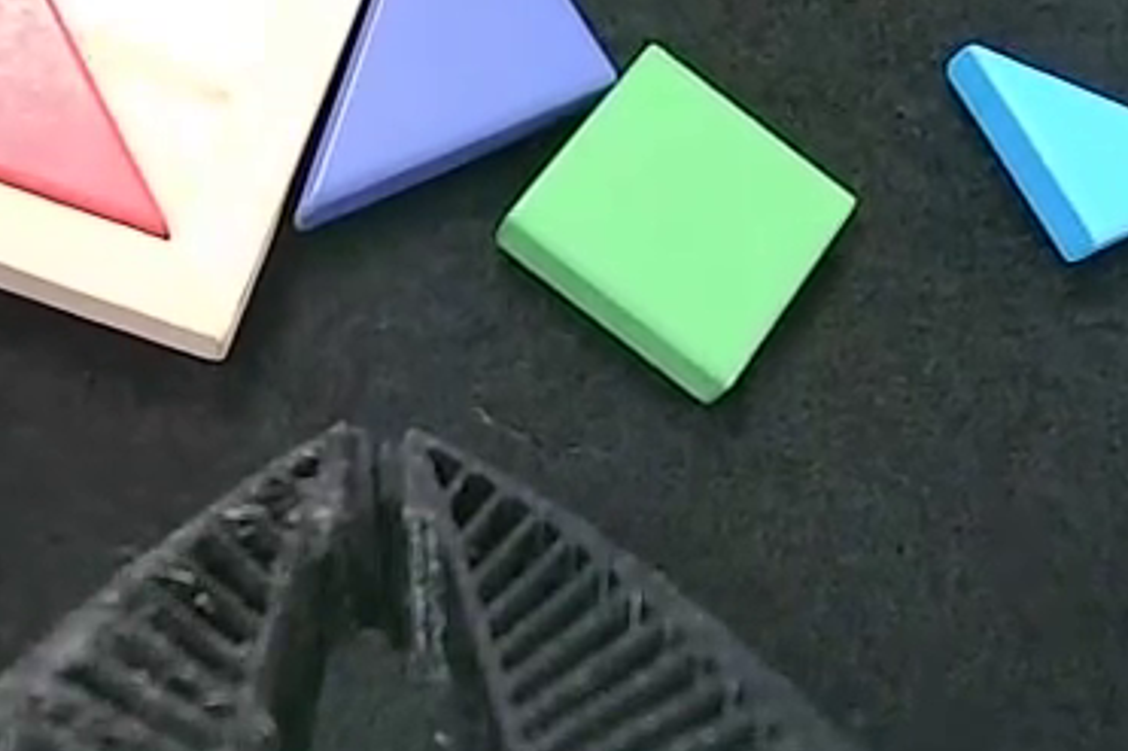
Is the green square to the left or right of the blue triangle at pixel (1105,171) in the image?
[a] right [b] left
Answer:
[b]
Is the green square too wide to fit between gripper fingers opened all the way to 20 millimetres?
[a] Yes [b] No
Answer:
[a]
